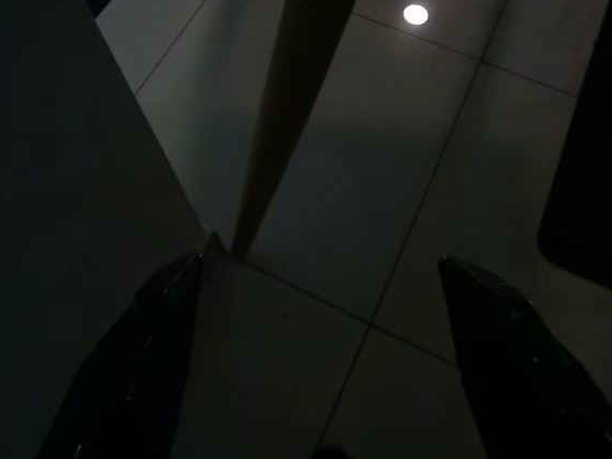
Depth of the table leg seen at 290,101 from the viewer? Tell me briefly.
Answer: Somewhere near 38.3 centimetres.
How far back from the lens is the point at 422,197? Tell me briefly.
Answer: Maybe 82.2 centimetres.
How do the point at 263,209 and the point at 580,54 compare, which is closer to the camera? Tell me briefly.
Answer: Closer: the point at 263,209
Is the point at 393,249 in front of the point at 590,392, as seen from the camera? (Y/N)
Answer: N
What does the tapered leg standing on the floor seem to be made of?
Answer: Probably wood
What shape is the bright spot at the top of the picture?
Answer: The bright spot is a rounded oval.
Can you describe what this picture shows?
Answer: It is a dim view of a pale tiled floor with a tapered brownish leg, a bright spot of light, and dark gripper fingers at the lower left and right.
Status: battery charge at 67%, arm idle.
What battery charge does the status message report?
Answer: The battery charge is reported as 67%.
